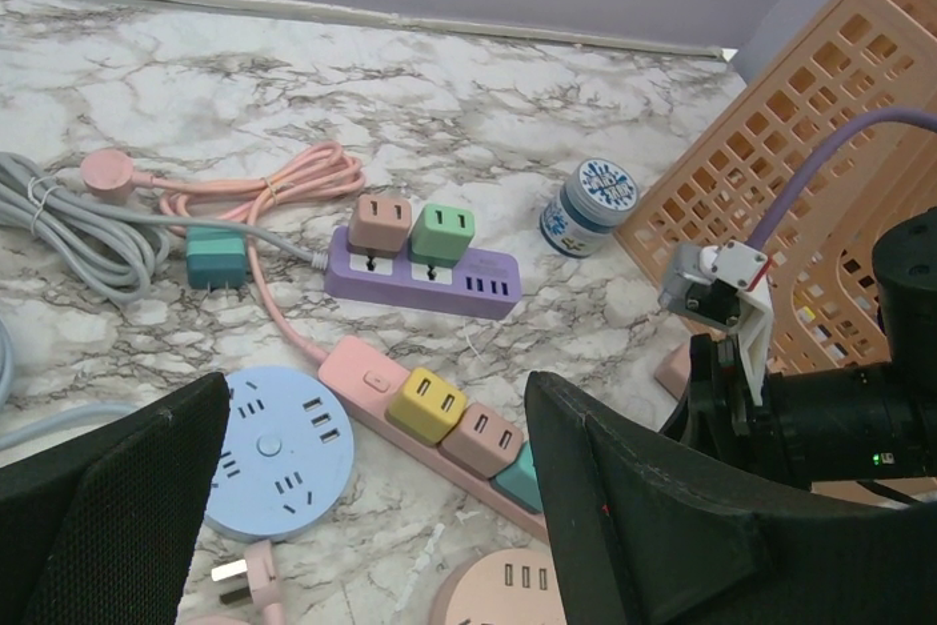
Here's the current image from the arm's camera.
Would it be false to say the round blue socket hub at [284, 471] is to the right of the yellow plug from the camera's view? yes
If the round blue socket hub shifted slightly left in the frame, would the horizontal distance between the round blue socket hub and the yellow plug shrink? no
